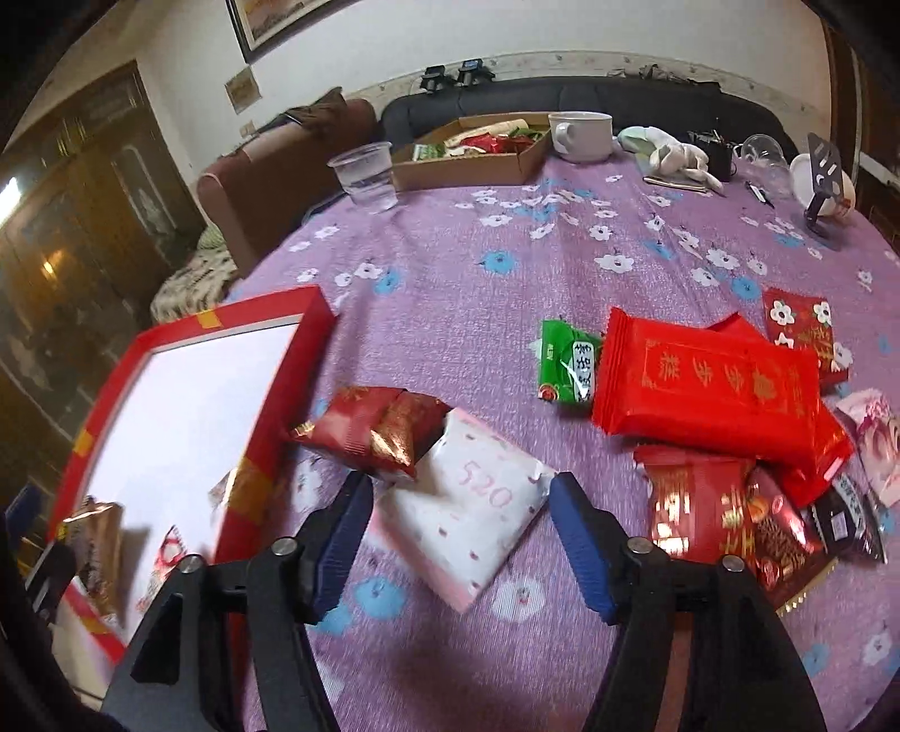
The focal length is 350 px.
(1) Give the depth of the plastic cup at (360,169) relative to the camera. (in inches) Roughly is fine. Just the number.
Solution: 12
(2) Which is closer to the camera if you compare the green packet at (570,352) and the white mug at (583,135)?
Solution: green packet
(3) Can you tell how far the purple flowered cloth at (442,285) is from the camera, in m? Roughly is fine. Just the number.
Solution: 0.23
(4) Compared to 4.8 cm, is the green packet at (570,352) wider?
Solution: No
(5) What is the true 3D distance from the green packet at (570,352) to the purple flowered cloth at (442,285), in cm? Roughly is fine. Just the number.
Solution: 12
